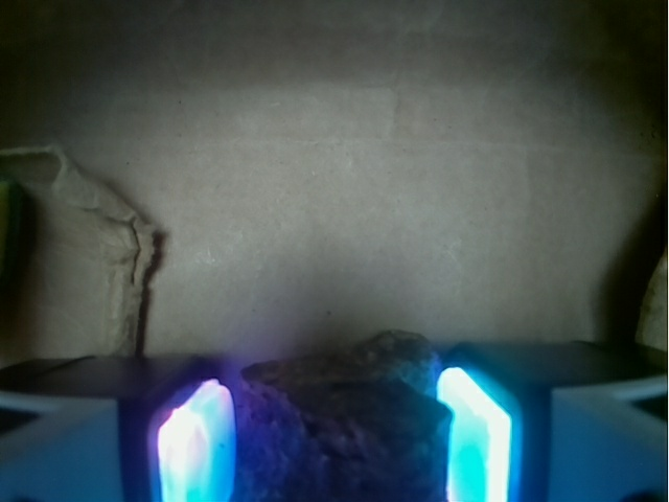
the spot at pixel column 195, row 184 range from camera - 6.6 cm.
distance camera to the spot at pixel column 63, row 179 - 5.9 cm.
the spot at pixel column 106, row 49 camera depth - 6.0 cm.
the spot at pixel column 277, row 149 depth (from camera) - 6.7 cm.
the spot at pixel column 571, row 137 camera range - 7.3 cm.
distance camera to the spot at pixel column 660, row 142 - 7.5 cm.
